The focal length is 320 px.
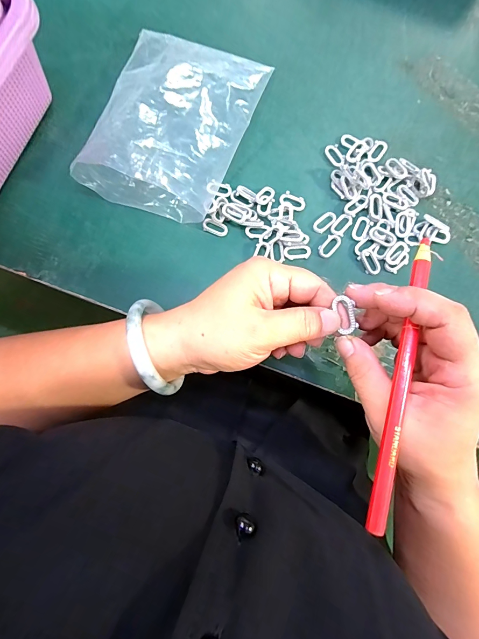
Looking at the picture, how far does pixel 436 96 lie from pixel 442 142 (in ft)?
0.18

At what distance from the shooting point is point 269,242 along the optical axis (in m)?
0.30

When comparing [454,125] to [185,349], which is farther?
[454,125]

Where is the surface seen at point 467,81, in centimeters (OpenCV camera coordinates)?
(23.7, -24.8, 33.4)

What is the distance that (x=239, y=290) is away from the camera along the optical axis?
18.9 centimetres

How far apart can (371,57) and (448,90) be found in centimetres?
8.7

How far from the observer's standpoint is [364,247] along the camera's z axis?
11.84 inches

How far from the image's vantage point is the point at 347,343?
0.20 metres

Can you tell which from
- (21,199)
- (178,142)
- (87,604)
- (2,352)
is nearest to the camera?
(87,604)

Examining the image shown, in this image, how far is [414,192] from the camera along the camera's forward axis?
0.31 meters

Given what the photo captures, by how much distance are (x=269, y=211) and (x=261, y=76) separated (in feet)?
0.48

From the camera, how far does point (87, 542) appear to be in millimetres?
127

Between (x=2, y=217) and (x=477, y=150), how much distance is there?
473mm

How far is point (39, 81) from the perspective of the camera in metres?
0.30

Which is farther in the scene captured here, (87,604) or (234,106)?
(234,106)

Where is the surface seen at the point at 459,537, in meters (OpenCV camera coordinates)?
(0.130, 0.129, 0.190)

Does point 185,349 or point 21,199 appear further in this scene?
point 21,199

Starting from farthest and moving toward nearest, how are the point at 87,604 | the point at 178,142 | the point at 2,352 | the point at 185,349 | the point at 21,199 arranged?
the point at 21,199
the point at 178,142
the point at 2,352
the point at 185,349
the point at 87,604

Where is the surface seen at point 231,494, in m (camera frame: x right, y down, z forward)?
(-0.004, 0.090, 0.165)

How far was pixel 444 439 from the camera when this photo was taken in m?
0.17

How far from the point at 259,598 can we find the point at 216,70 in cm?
40.4

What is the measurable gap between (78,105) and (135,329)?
0.29 meters

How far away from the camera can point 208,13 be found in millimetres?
367
